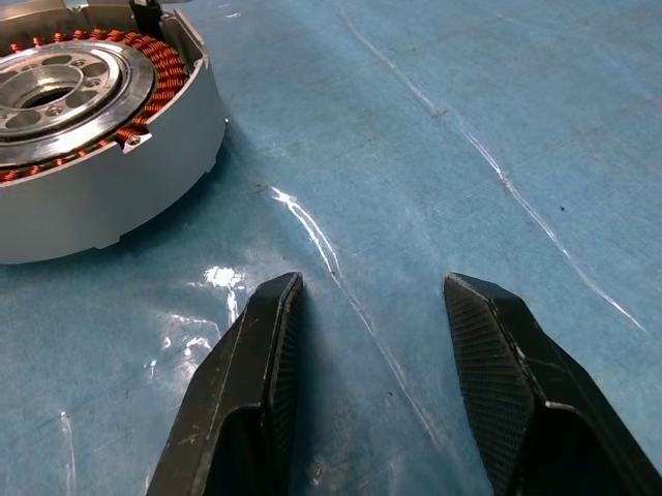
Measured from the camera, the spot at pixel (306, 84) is 0.161 m away.
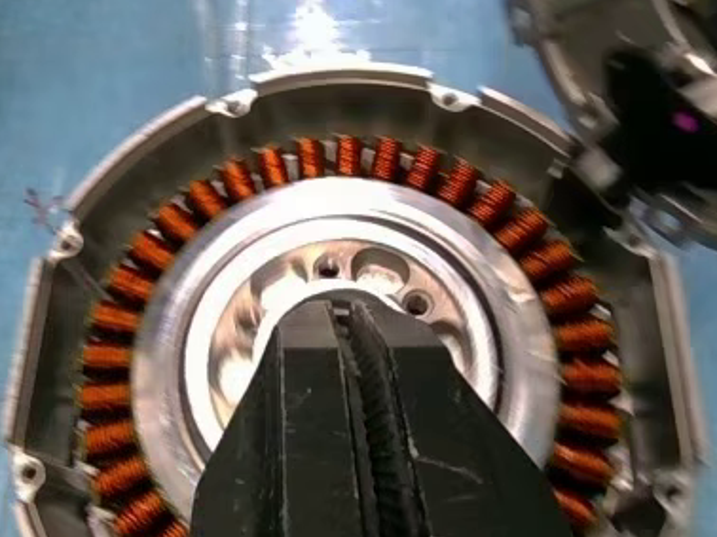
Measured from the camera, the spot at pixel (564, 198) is 0.121 m away.
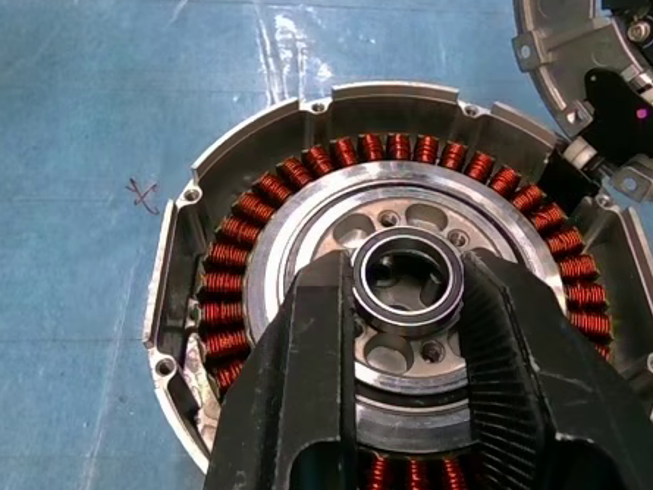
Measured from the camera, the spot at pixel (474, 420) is 0.094 m away.
